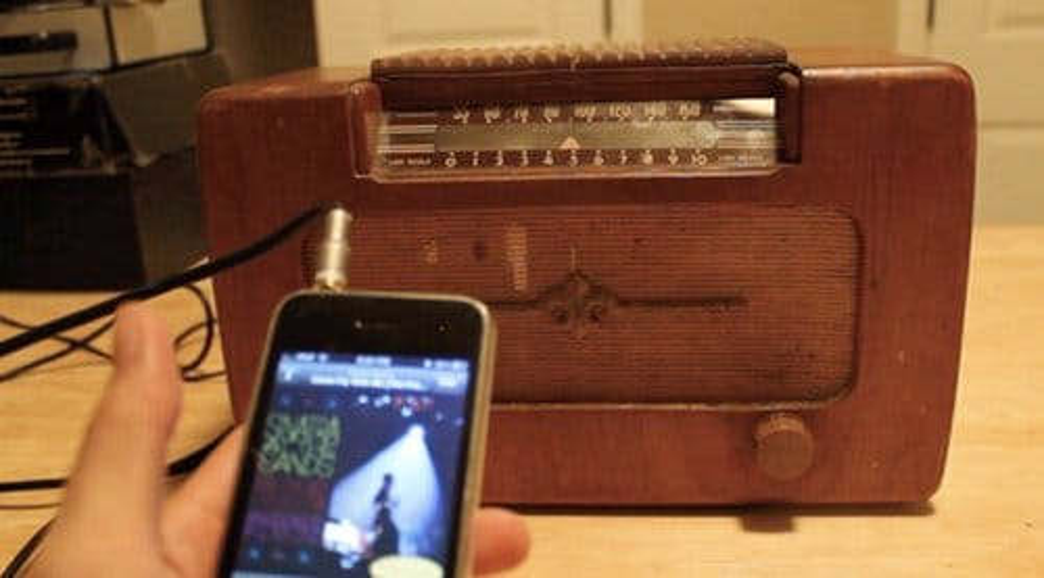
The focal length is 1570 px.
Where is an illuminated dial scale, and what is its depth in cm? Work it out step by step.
Location: (579, 136)
Edge pixels: (378, 145), (775, 132)
Apparent size = √((775 - 378)² + (145 - 132)²) = 397 px
Physical size ≈ 16.5 cm
Depth = focal length · physical size / apparent size = 1570 · 16.5 / 397 = 65.3 cm
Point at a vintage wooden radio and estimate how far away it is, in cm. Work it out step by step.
Location: (644, 253)
Edge pixels: (205, 159), (957, 322)
Apparent size = √((957 - 205)² + (322 - 159)²) = 769 px
Physical size ≈ 31.9 cm
Depth = focal length · physical size / apparent size = 1570 · 31.9 / 769 = 65.1 cm
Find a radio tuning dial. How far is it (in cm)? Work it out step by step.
Location: (784, 445)
Edge pixels: (777, 412), (792, 478)
Apparent size = √((792 - 777)² + (478 - 412)²) = 68 px
Physical size ≈ 2.8 cm
Depth = focal length · physical size / apparent size = 1570 · 2.8 / 68 = 64.6 cm
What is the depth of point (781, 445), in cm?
64.3
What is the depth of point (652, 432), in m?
0.66
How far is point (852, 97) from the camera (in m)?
0.62
